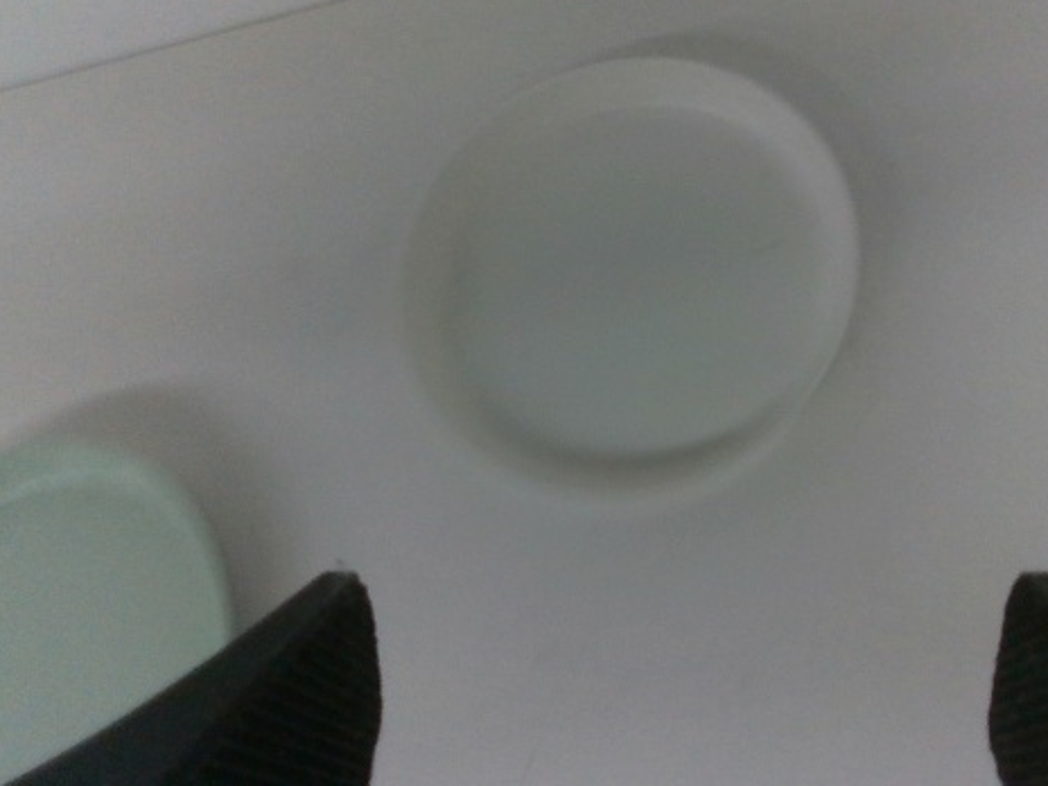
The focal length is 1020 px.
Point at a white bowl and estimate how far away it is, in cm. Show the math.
Location: (635, 260)
Edge pixels: (477, 431), (798, 110)
Size in pixels = sqrt((798 - 477)**2 + (431 - 110)**2) = 454 px
Real size ~ 17.9 cm
Distance from the camera = focal length * real size / size in pixels = 1020 * 17.9 / 454 = 40.2 cm
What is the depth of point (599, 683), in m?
0.365
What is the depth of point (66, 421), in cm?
44.9
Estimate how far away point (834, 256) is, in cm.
39.0
